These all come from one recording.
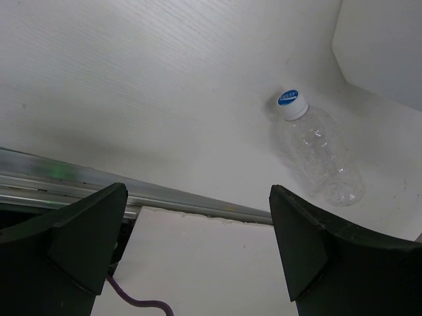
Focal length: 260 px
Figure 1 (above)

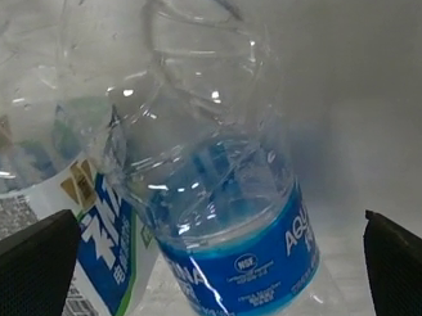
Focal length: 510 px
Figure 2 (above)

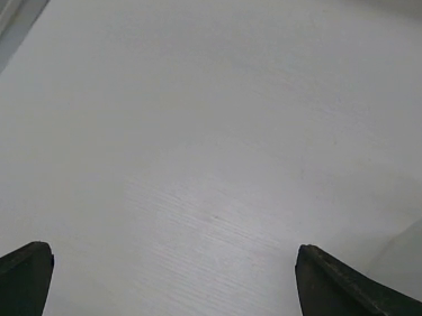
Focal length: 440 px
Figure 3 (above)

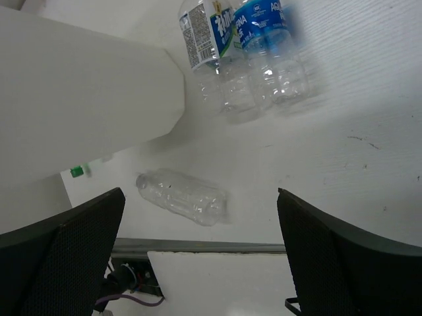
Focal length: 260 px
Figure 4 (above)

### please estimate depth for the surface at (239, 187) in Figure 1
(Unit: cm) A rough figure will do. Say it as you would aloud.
thirty-seven centimetres

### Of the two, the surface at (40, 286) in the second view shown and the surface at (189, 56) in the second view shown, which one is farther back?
the surface at (189, 56) in the second view shown

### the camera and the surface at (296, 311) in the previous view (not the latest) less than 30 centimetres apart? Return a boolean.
false

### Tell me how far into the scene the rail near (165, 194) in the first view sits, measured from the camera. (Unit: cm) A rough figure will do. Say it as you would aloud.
thirty-three centimetres

